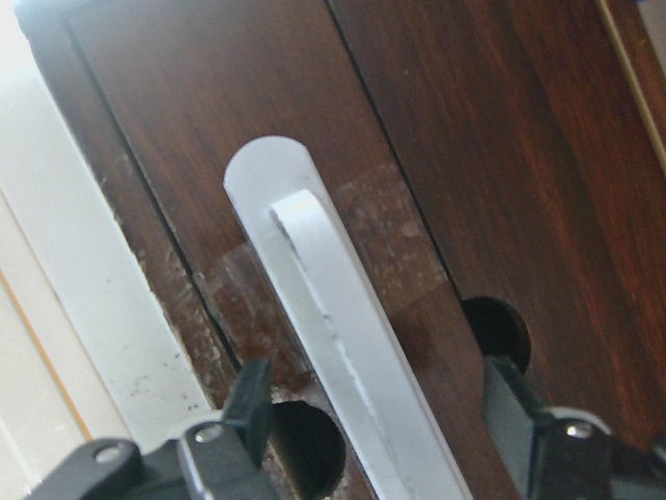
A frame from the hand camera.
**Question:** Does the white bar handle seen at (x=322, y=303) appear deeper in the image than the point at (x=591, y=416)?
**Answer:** Yes.

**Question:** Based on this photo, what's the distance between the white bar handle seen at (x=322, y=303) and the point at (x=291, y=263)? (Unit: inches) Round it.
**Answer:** 1

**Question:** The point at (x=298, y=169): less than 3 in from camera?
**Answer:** No.

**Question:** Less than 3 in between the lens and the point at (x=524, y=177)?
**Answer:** No.

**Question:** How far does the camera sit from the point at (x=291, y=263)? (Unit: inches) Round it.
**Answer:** 6

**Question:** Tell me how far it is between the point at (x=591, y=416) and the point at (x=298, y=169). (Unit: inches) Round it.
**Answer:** 4

